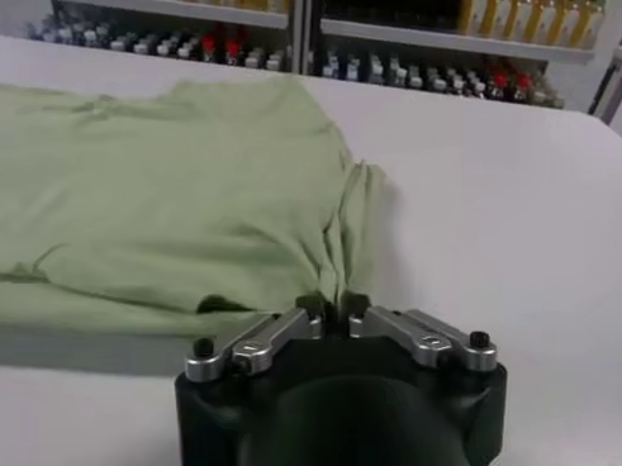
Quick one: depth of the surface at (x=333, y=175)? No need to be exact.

Approximately 363 mm.

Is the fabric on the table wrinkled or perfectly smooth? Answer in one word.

Wrinkled

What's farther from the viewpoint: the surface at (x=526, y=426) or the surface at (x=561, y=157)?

The surface at (x=561, y=157).

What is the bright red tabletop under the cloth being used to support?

The tabletop is white, not red, and it supports the cloth.

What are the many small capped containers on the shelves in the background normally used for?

Holding liquids

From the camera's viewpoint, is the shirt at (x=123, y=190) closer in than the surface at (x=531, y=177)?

Yes.

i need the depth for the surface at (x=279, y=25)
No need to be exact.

Approximately 1317 mm.

